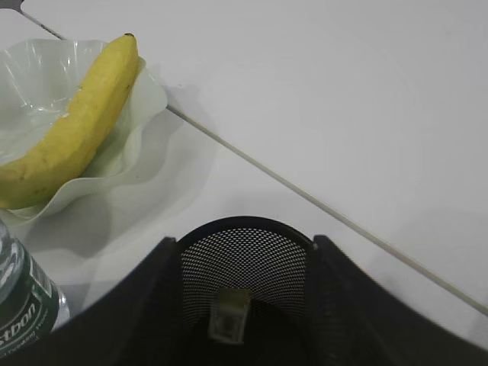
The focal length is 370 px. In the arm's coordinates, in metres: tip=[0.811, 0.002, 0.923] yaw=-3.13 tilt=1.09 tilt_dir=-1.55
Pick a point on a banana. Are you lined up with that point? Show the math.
Banana: pixel (31, 179)
Where the gripper would land if lowered vertically: (242, 349)
Offset right in the image ≈ -0.155 m
Offset up in the image ≈ 0.114 m
Image right, in the arm's axes = (cos(yaw), sin(yaw)) = (cos(-3.13), sin(-3.13)) = (-1.000, -0.012)
Image up, in the arm's axes = (-sin(yaw), cos(yaw)) = (0.012, -1.000)
Move = offset right * image right + offset up * image up = -0.155 * (-1.000, -0.012) + 0.114 * (0.012, -1.000) = (0.156, -0.112) m
Target = tip + move = (0.811, 0.002) + (0.156, -0.112) = (0.967, -0.110) m
Distance to move = sqrt(0.156^2 + (-0.112)^2) = 0.192 m
Lined up (within 0.02 m)? 0.192 >= 0.02, so no
